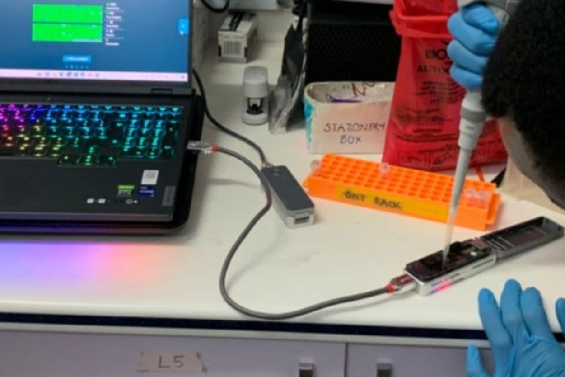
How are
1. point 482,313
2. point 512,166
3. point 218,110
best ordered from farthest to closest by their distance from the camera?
point 218,110
point 512,166
point 482,313

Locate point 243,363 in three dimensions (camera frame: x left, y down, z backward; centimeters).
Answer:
(4, 18, -76)

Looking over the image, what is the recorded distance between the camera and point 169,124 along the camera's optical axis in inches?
35.5

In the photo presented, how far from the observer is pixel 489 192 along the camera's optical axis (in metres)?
0.86

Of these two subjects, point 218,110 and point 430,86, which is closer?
point 430,86

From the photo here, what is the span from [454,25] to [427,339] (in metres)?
0.31

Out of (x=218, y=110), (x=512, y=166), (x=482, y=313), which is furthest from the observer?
(x=218, y=110)

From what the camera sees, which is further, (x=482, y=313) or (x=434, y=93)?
(x=434, y=93)

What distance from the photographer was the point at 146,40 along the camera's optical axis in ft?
3.10

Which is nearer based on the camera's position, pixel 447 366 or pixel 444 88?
pixel 447 366

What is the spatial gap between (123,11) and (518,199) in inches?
21.1

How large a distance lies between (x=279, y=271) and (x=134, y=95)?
13.4 inches

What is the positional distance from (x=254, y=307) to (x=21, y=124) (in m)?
0.40

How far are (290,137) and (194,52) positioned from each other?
0.78 feet

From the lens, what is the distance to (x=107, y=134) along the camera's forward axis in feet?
2.91

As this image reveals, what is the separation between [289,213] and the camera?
818mm

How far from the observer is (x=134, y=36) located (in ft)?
3.10

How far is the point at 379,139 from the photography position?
962mm

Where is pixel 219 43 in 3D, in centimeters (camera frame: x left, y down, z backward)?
(10, -23, -121)

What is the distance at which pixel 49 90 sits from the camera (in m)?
0.96

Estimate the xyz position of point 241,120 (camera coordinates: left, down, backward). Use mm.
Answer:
(57, -93, -1036)

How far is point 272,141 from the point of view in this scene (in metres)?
0.99

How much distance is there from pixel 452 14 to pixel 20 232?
519 millimetres
